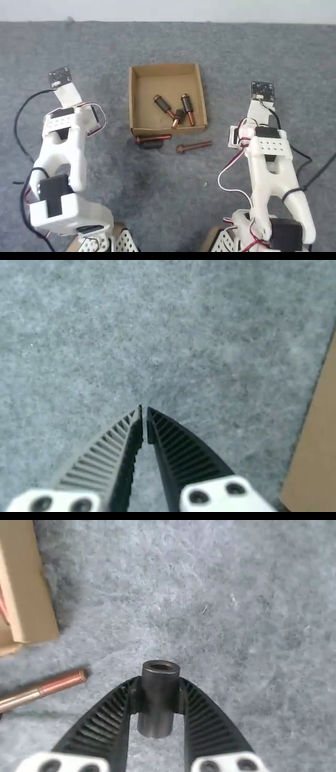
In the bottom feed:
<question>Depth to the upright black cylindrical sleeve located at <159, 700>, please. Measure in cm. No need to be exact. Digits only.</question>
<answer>12</answer>
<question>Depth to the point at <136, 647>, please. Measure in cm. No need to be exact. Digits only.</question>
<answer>16</answer>
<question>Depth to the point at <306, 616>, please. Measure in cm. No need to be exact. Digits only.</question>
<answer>15</answer>
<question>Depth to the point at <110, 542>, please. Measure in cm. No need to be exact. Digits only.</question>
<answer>16</answer>
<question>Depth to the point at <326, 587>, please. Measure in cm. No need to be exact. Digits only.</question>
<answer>15</answer>
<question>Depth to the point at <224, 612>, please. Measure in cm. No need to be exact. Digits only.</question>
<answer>15</answer>
